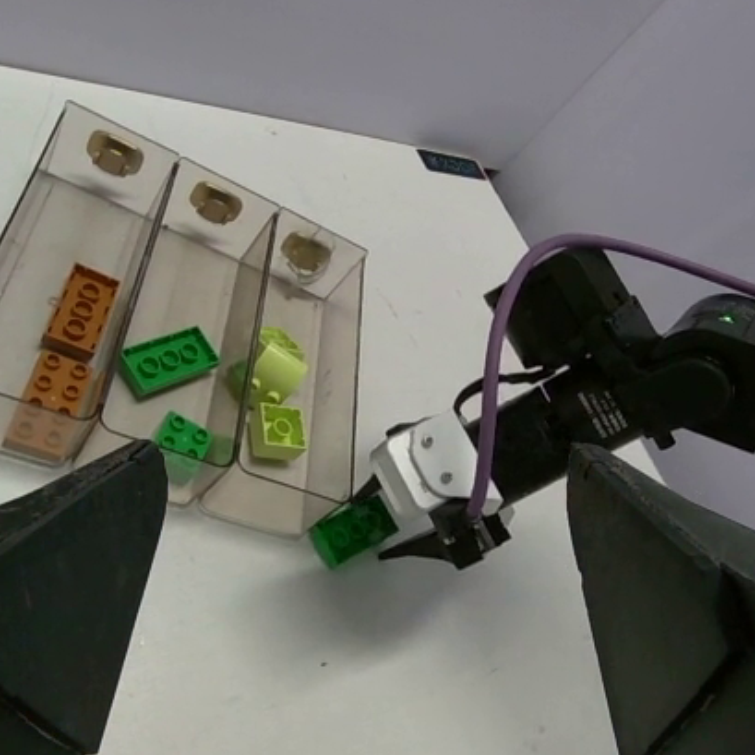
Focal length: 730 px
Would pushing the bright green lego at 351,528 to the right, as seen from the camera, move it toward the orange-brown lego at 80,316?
no
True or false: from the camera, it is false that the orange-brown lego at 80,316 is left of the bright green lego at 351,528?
false
